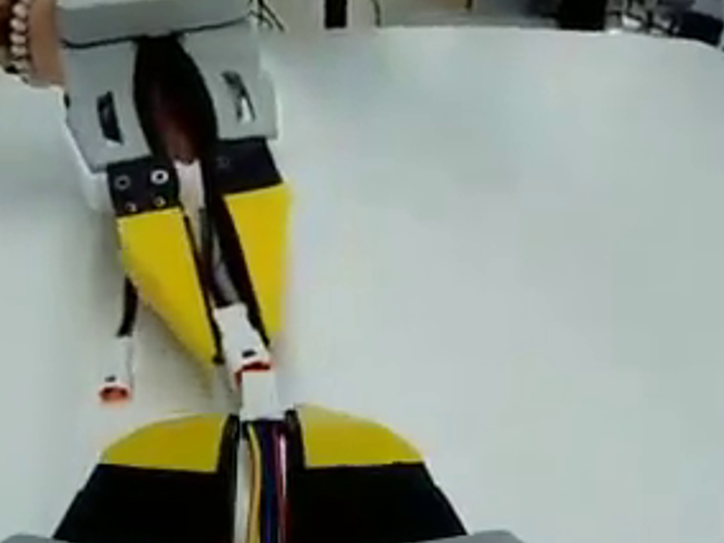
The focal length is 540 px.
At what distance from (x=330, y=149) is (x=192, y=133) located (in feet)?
0.482

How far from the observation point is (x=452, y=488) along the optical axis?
158 mm

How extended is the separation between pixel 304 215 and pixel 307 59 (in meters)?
0.292

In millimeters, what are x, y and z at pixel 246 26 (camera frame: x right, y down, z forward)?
(-45, -98, 197)

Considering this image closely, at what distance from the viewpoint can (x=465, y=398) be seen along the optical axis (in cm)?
18.8

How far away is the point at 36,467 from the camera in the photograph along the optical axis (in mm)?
141

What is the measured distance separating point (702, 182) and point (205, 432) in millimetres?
388

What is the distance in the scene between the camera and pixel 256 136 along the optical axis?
18.0 centimetres

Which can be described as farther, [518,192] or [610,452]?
[518,192]

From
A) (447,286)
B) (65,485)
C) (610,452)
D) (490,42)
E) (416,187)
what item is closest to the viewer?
(65,485)

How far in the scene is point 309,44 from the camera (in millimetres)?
552

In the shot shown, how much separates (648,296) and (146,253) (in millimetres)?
223

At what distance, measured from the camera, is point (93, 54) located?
0.176 meters

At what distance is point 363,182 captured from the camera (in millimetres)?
307

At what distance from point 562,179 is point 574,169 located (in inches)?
0.89

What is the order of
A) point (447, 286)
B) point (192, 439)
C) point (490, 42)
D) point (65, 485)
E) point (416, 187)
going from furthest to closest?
point (490, 42) → point (416, 187) → point (447, 286) → point (65, 485) → point (192, 439)

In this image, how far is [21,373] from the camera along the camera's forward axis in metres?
0.168

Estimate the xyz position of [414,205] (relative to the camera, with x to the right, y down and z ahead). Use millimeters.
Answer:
(28, -35, 289)

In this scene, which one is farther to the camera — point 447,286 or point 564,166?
point 564,166

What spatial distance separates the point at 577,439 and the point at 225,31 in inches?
8.00

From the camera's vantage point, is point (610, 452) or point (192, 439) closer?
point (192, 439)

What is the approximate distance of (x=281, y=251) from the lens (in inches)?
6.49

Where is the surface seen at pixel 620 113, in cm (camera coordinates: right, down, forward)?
(24.8, -13.3, 44.9)
